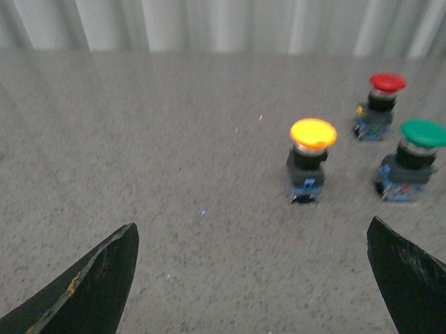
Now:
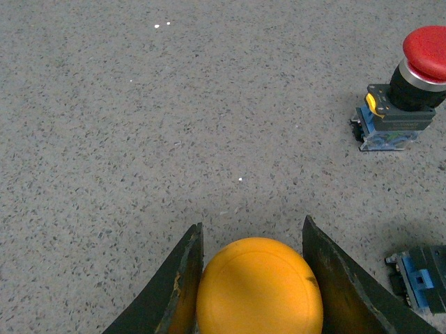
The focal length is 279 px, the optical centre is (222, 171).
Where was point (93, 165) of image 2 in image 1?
[211, 139]
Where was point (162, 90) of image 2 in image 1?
[245, 113]
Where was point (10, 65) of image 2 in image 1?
[160, 101]
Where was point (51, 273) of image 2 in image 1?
[195, 175]
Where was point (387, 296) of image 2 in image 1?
on the gripper
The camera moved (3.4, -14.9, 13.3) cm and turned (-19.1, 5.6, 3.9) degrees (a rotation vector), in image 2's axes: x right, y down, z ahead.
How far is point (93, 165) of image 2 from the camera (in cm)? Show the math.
Match in image 1: (211, 139)
Lens distortion: small
Without the rotation = (211, 139) rotated by (19.1, -5.6, -3.9) degrees = (175, 38)
Shift in y = 38 - 165 = -127 px
Pixels from centre = 38 - 171 = -133 px
Depth = (focal length * move down - pixels from centre * move ahead) / shift = (279 * (-14.9) - (-133) * 13.3) / (-127) = (-4157.1 - (-1768.9)) / (-127) = -2388.2 / (-127) = 18.8 cm
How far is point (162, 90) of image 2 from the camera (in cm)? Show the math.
Match in image 1: (245, 113)
Lens distortion: small
Without the rotation = (245, 113) rotated by (19.1, -5.6, -3.9) degrees = (211, 4)
Shift in y = 4 - 90 = -86 px
Pixels from centre = 4 - 171 = -167 px
Depth = (focal length * move down - pixels from centre * move ahead) / shift = (279 * (-14.9) - (-167) * 13.3) / (-86) = (-4157.1 - (-2221.1)) / (-86) = -1936 / (-86) = 22.5 cm
